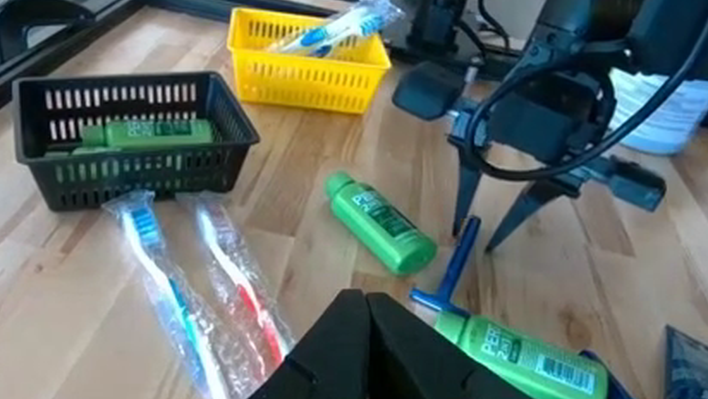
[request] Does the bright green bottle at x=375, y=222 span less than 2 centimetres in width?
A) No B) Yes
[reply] A)
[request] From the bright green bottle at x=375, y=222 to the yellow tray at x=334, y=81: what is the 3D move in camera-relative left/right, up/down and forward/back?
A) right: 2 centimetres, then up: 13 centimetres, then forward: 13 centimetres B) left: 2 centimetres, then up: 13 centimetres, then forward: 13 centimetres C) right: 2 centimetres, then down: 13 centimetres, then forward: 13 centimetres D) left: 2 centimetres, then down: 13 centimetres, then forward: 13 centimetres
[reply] B)
